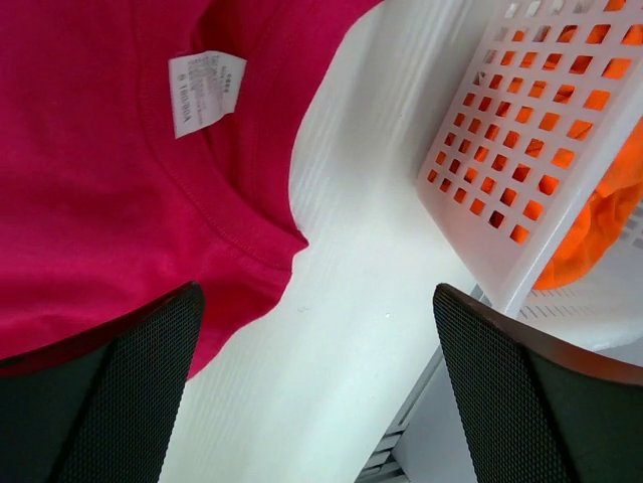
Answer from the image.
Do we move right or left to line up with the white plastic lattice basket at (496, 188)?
Right.
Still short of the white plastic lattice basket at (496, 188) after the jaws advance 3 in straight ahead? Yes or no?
No.
